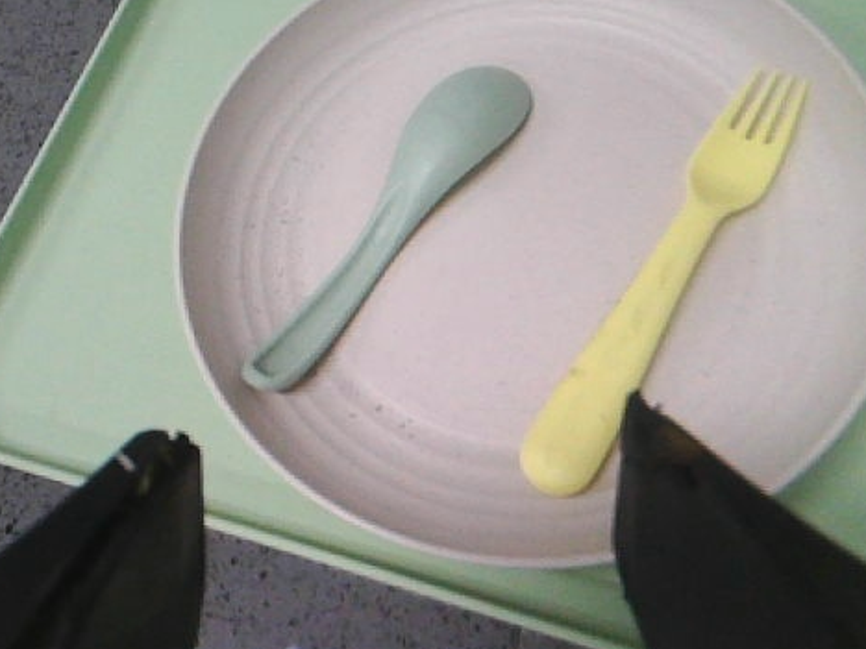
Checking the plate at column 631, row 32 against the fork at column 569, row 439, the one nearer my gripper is the fork.
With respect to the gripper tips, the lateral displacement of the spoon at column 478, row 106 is 28 mm right.
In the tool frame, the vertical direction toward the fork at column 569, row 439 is down.
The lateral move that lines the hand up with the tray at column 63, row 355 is 118 mm left.
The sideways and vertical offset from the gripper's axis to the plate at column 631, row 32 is 86 mm right and 25 mm up.
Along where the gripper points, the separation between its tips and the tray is 189 mm.
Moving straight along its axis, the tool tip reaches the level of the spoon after 220 mm.
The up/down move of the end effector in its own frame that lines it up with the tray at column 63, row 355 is 80 mm down.
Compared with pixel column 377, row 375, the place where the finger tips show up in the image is lower.
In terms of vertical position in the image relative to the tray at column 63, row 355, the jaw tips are further down.
